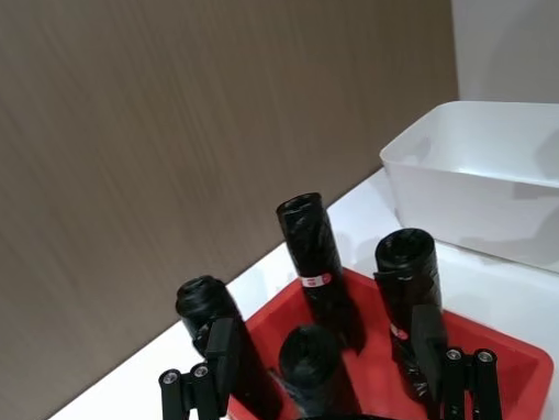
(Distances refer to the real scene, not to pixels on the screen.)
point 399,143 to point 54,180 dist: 42 centimetres
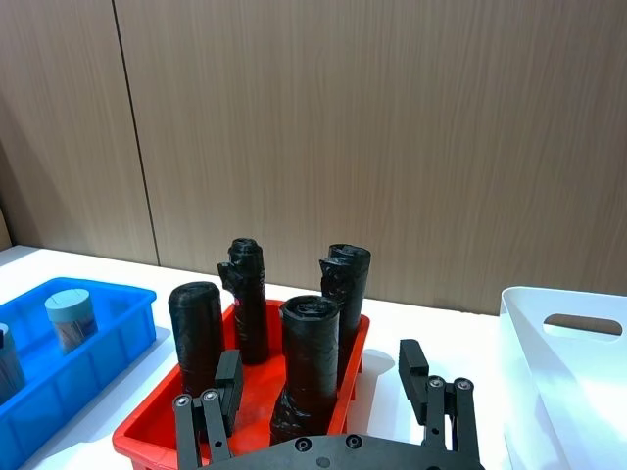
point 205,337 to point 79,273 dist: 54 centimetres
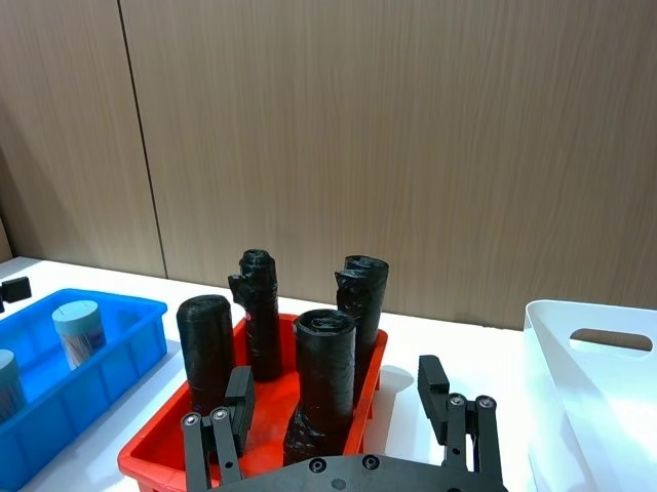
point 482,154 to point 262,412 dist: 42 centimetres
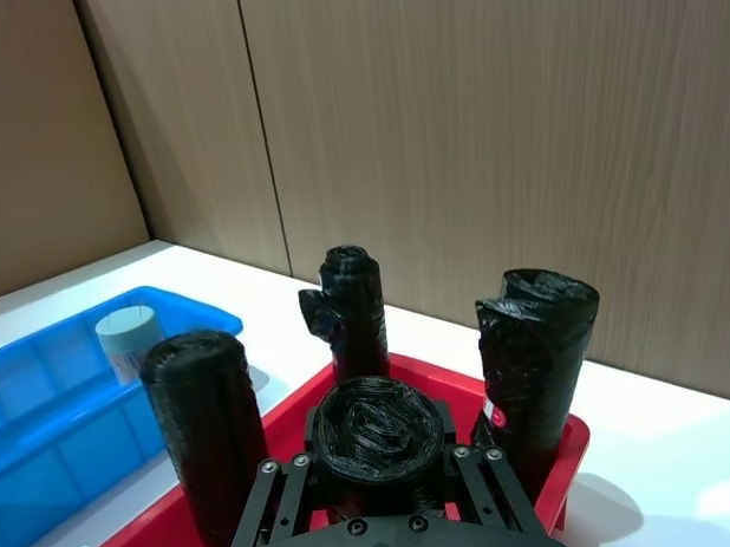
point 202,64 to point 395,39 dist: 32 centimetres
